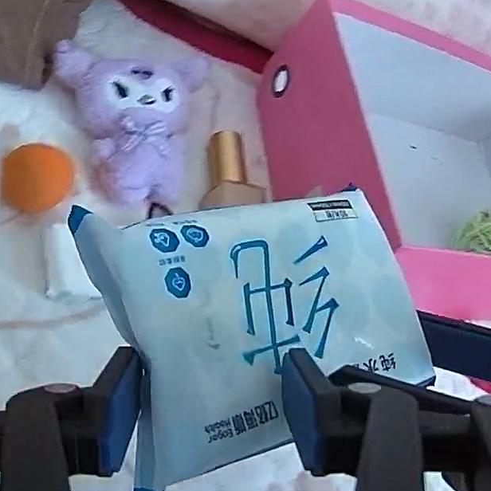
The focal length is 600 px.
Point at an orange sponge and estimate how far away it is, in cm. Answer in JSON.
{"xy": [36, 175], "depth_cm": 32.6}
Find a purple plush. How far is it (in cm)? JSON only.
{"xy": [133, 107], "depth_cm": 36.5}
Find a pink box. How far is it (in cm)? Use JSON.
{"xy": [474, 125], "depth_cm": 55.9}
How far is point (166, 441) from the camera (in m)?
0.133
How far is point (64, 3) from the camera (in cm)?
38.2
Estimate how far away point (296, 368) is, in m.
0.129
